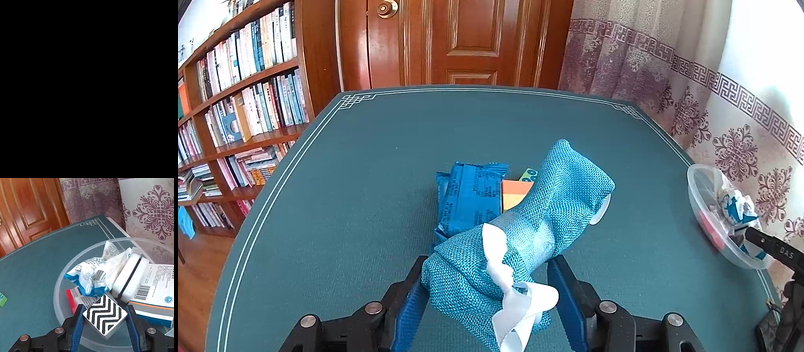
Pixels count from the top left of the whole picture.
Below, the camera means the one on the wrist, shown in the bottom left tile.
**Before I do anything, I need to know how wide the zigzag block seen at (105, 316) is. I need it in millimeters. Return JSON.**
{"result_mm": 29}

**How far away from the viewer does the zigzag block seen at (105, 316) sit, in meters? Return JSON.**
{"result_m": 0.099}

